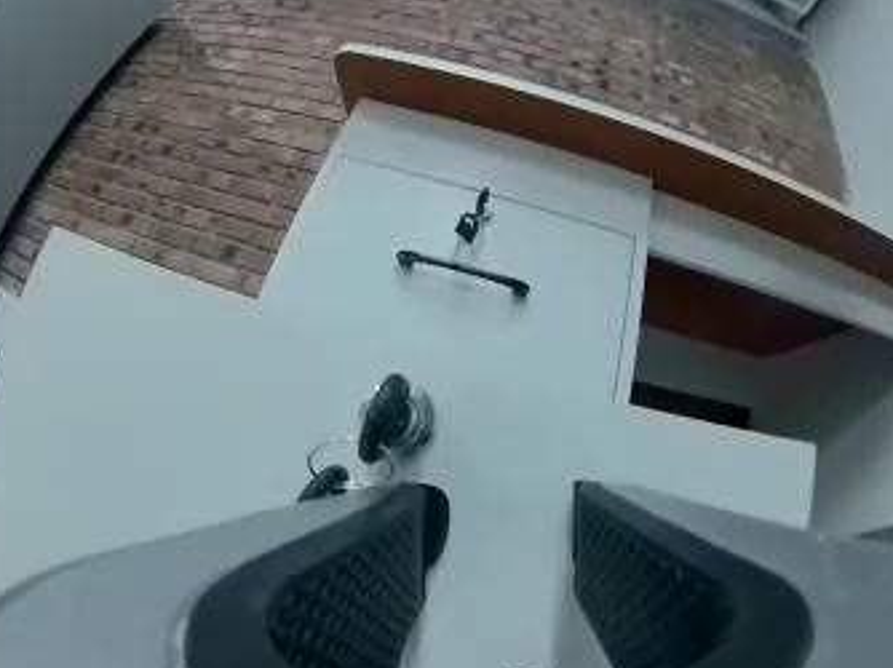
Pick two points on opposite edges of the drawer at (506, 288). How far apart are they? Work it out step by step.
Actual size ≈ 31.3 cm
Opposite edges: (289, 234), (626, 318)
Size in pixels = √((626 − 289)² + (318 − 234)²) = 347 px
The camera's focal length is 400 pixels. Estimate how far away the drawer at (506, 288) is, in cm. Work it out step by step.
Distance = focal length × actual size / size in pixels = 400 × 31.3 / 347 = 36.1 cm
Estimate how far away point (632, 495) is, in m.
0.086
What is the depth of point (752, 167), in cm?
36.7
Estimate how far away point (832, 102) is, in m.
1.449
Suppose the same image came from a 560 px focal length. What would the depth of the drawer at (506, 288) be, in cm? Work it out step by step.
Distance = focal length × actual size / size in pixels = 560 × 31.3 / 347 = 50.5 cm
